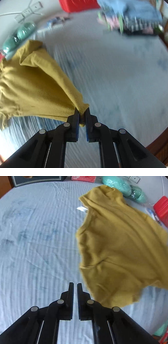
- farther object (the pale blue bedsheet at pixel (27, 239) | the mustard-yellow garment at pixel (122, 248)): The mustard-yellow garment
- the surface at (60, 234)-the surface at (30, 292) closer to camera: The surface at (30, 292)
- foreground pick, the surface at (111, 209) vs the surface at (56, 251): The surface at (56, 251)
- the surface at (17, 266) depth estimate: 14.4 cm
